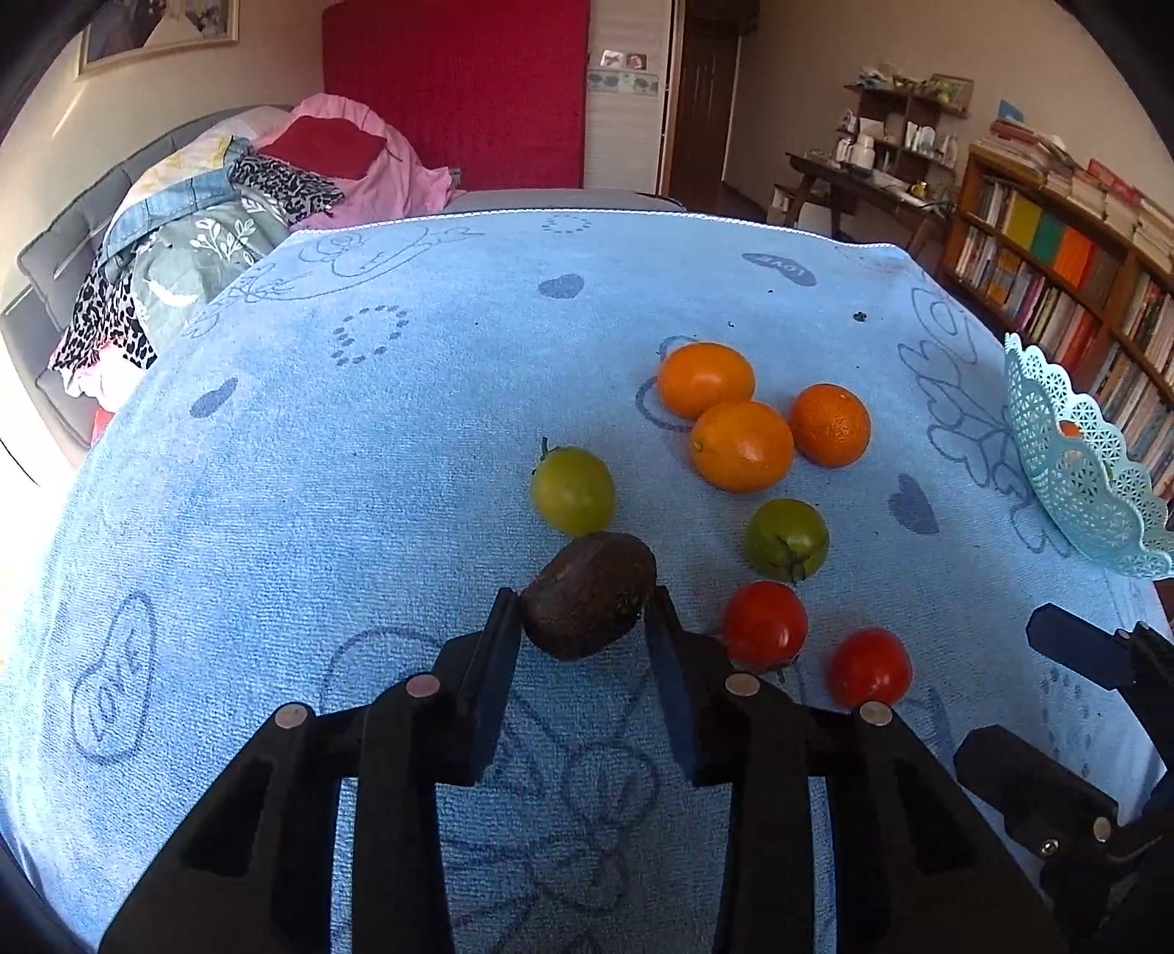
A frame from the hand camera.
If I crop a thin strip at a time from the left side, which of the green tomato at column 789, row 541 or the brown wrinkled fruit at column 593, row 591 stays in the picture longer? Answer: The green tomato
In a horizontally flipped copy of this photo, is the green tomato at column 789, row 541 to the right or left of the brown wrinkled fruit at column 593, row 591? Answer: Left
